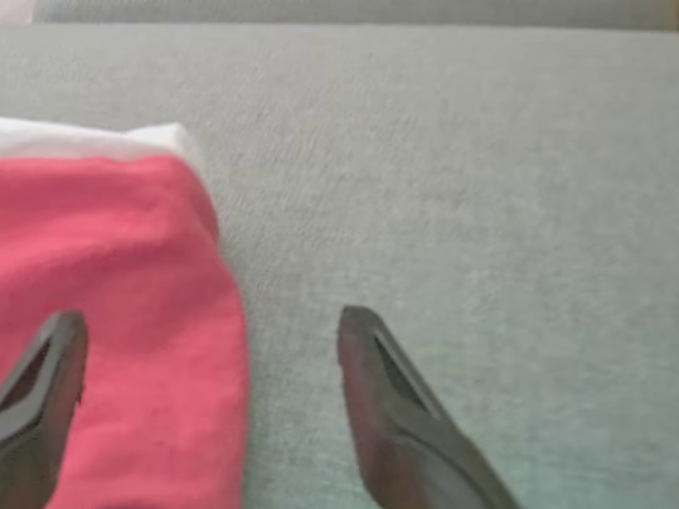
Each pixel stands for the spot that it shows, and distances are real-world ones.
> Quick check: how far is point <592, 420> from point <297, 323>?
2.8 in
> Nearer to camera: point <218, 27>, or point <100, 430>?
Point <100, 430>
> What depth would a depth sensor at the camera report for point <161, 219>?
5.7 in
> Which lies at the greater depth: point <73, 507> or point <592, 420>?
Point <592, 420>
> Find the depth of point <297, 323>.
6.7 in
